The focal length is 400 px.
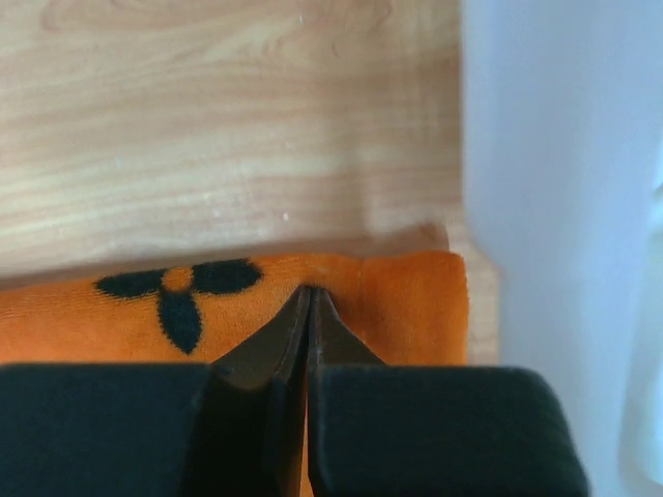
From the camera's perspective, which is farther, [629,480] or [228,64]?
[629,480]

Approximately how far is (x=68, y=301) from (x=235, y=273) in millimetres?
66

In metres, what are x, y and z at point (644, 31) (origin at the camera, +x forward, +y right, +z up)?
(0.122, 0.096, 0.065)

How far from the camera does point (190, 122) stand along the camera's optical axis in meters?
0.137

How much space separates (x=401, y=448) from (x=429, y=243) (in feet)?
0.408

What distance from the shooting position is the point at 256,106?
135 millimetres

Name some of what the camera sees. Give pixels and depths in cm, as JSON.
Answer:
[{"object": "fabric", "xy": [404, 305], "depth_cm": 14.2}]

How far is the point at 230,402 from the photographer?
0.042 meters

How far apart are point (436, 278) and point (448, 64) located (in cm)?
7.0

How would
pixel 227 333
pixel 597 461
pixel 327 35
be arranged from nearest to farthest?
pixel 327 35 → pixel 227 333 → pixel 597 461

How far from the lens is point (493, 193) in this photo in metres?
0.141

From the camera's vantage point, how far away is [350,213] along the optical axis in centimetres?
14.6

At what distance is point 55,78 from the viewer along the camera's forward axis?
0.134 meters

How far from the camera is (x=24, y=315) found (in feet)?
0.500

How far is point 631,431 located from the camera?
17.5cm

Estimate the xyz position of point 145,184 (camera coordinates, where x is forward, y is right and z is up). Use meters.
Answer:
(0.146, -0.067, 0.022)

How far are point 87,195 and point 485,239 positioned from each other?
0.148m

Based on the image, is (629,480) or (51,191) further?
(629,480)
